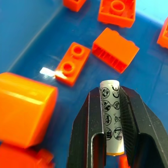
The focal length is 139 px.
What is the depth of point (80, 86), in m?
0.114
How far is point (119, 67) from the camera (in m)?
0.120
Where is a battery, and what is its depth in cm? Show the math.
Pixel: (111, 117)
Edges: (109, 80), (115, 155)
Size in pixels = √((115 − 109)² + (155 − 80)²) = 75 px
Physical size ≈ 4.8 cm
Depth = focal length × physical size / size in pixels = 139 × 4.8 / 75 = 8.9 cm
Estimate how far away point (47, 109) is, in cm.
8.2
